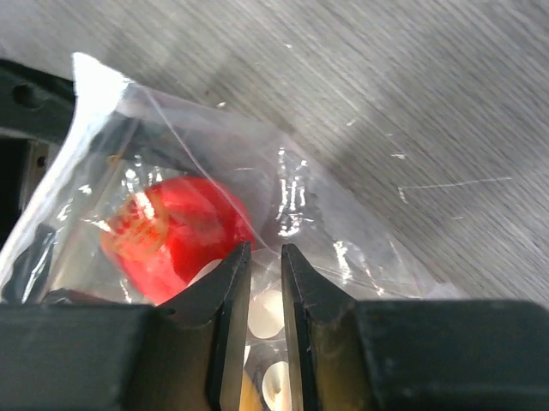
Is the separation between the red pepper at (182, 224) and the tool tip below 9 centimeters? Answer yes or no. Yes
